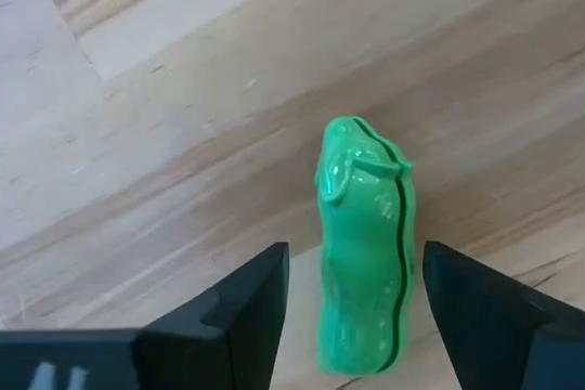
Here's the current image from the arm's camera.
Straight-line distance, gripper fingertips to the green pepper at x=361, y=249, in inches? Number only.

0.1

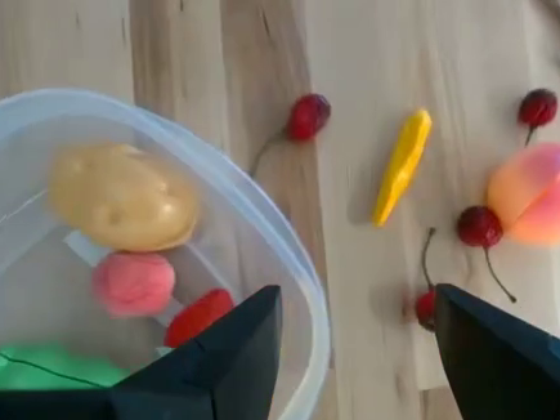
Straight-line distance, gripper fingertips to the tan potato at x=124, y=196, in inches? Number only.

4.2

